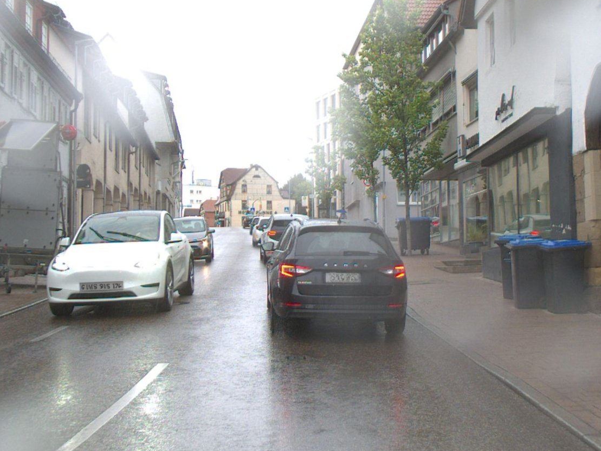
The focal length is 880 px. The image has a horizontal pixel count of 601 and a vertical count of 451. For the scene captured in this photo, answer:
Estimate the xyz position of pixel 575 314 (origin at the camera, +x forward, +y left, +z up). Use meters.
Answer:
(13.16, -4.14, -1.27)

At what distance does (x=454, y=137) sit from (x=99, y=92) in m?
17.2

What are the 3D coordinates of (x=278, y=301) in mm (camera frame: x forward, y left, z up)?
(10655, 264, -874)

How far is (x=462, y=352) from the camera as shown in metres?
10.2

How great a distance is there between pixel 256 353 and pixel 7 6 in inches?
824

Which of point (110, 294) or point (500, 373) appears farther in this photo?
point (110, 294)

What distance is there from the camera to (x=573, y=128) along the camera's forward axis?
14241mm

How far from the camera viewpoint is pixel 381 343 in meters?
10.5

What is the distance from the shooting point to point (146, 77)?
243 ft

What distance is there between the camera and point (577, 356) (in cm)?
925

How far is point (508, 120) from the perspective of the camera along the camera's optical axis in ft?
57.8

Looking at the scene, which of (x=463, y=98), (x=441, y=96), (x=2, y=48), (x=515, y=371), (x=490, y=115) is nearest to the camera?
(x=515, y=371)

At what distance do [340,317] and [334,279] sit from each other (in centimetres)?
44

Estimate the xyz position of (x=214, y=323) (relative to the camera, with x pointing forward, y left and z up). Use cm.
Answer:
(1262, 123, -134)

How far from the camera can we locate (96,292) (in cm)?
1387

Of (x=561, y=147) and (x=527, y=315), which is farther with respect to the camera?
(x=561, y=147)

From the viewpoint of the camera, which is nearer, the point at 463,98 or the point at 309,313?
the point at 309,313

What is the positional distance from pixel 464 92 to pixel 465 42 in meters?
1.63

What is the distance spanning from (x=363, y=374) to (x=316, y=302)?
0.99m

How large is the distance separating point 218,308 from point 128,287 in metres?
1.54

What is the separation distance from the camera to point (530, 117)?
1524 centimetres

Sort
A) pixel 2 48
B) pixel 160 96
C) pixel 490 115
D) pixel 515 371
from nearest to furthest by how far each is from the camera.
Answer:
1. pixel 515 371
2. pixel 490 115
3. pixel 2 48
4. pixel 160 96

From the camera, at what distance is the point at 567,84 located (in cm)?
1466
